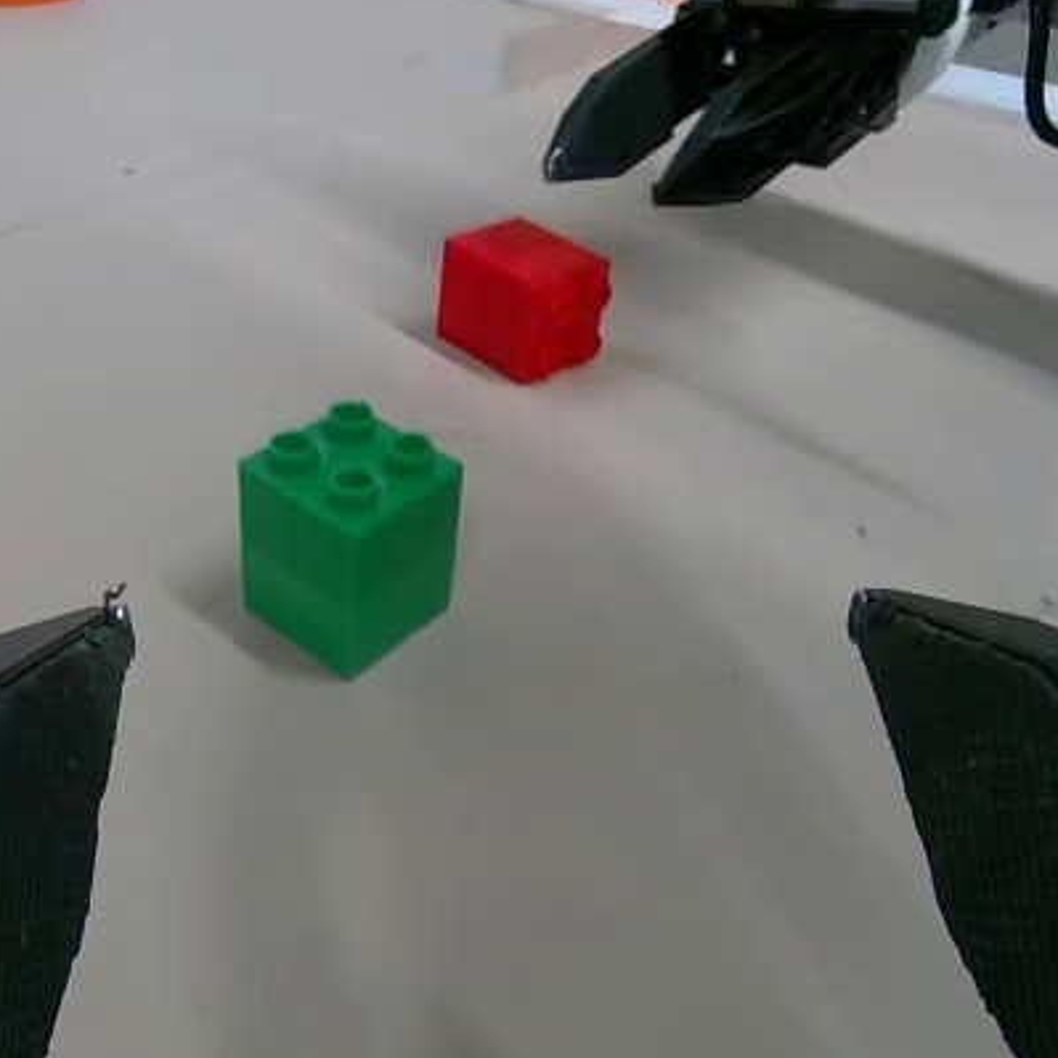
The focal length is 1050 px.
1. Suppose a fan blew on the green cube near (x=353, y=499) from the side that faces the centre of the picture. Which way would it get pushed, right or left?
Left
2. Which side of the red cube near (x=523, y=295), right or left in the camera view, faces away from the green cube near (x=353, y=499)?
Right
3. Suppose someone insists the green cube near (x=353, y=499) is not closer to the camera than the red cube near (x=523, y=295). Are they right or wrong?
Wrong
